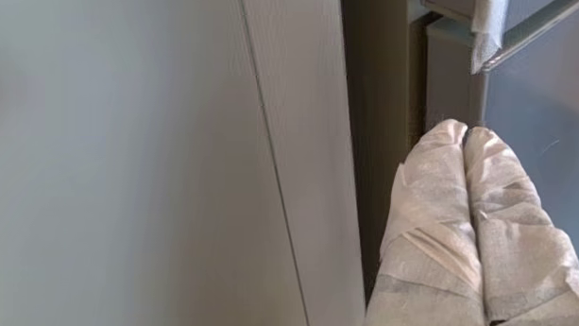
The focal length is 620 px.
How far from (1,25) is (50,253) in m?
0.122

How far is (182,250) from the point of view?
1.311ft

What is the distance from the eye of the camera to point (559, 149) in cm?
51.9

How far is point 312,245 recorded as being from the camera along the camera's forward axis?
0.494m

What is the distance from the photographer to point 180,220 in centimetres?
38.6

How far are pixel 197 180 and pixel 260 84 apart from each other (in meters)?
0.067

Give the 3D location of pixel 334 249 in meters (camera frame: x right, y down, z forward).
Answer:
(0.039, 0.073, 0.522)

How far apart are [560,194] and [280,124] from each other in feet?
1.094

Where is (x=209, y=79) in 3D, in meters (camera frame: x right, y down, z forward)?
(-0.041, -0.044, 0.347)

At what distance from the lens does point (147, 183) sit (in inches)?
14.01

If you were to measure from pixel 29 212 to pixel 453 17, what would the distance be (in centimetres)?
26.0

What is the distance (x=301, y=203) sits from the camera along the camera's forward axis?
18.08 inches

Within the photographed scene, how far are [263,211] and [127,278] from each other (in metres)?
0.097

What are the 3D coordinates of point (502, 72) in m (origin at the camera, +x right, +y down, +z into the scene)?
(0.134, -0.058, 0.378)

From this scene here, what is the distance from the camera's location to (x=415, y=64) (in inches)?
16.57

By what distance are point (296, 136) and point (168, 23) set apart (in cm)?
12.9

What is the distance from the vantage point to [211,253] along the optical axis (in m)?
0.419

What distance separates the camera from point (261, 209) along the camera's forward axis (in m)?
0.430

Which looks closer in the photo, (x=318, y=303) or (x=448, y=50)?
(x=448, y=50)
